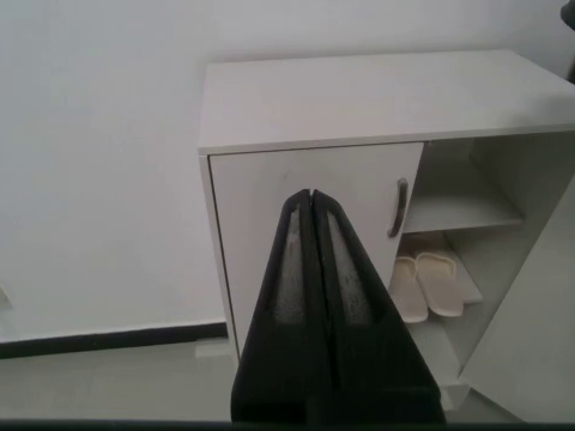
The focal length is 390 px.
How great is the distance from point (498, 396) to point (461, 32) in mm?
712

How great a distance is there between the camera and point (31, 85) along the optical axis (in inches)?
24.27

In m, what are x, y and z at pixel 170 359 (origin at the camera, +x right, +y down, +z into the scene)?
(-0.309, 0.382, 1.036)

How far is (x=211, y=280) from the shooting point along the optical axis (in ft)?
3.09

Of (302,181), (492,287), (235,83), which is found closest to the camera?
(302,181)

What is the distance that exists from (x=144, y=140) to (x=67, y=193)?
0.19 metres

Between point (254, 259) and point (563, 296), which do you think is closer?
point (254, 259)

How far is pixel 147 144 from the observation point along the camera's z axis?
27.63 inches

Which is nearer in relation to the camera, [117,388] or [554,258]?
[554,258]

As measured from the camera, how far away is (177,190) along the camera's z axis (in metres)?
0.77

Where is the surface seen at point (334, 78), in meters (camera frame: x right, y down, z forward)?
(0.066, -0.194, 0.562)

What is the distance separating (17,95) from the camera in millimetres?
622

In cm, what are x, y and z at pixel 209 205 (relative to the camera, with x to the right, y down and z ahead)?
(-8.9, -1.2, 44.6)

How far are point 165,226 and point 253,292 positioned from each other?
34.5cm

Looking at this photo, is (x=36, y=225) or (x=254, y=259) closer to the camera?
(x=254, y=259)

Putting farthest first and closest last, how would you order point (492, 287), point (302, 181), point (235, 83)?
point (492, 287)
point (235, 83)
point (302, 181)

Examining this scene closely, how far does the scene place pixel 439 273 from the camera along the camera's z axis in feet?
2.65

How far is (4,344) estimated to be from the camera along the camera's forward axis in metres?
0.99

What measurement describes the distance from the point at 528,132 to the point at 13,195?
0.84m

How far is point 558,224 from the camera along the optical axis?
57.1 centimetres

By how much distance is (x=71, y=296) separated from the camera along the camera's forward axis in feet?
3.02

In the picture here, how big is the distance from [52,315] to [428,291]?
0.88 meters

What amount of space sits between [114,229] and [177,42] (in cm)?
40.5
